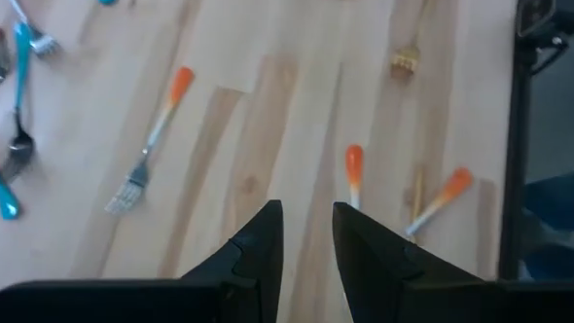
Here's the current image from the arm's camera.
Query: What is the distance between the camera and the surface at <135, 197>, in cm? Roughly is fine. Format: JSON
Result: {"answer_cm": 32}
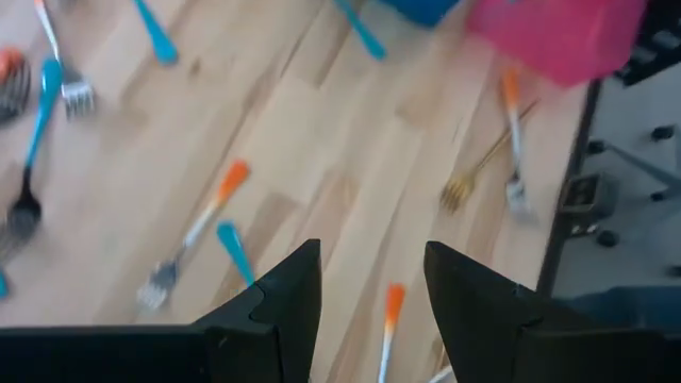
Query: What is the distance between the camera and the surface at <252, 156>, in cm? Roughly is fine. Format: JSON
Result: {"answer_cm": 36}
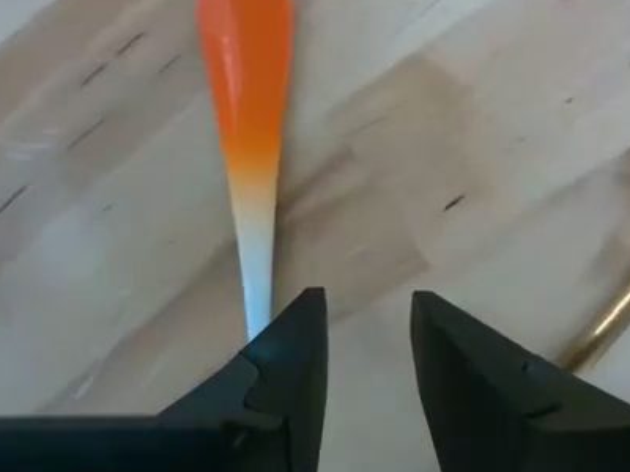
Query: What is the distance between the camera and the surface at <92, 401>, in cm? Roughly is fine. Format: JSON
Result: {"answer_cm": 13}
